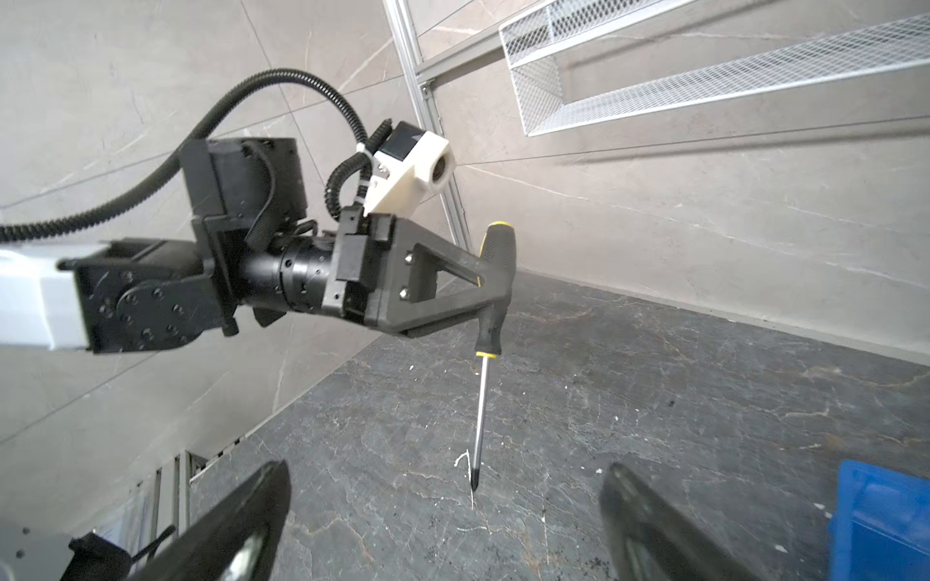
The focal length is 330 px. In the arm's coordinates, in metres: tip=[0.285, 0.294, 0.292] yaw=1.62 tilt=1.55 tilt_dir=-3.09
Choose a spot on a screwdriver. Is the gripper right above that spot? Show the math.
Screwdriver: at (499, 247)
Going straight down, the gripper lands: below the image
Offset right in the image: about 0.039 m
Offset up in the image: about 0.136 m
Image right, in the arm's axes = (cos(yaw), sin(yaw)) = (cos(1.62), sin(1.62)) = (-0.049, 0.999)
Image up, in the arm's axes = (-sin(yaw), cos(yaw)) = (-0.999, -0.049)
Move = offset right * image right + offset up * image up = 0.039 * (-0.049, 0.999) + 0.136 * (-0.999, -0.049) = (-0.138, 0.032) m
Target = tip + move = (0.285, 0.294) + (-0.138, 0.032) = (0.147, 0.326) m
Length of the move = sqrt((-0.138)^2 + 0.032^2) = 0.142 m
Lined up (within 0.02 m)? 0.142 >= 0.02, so no
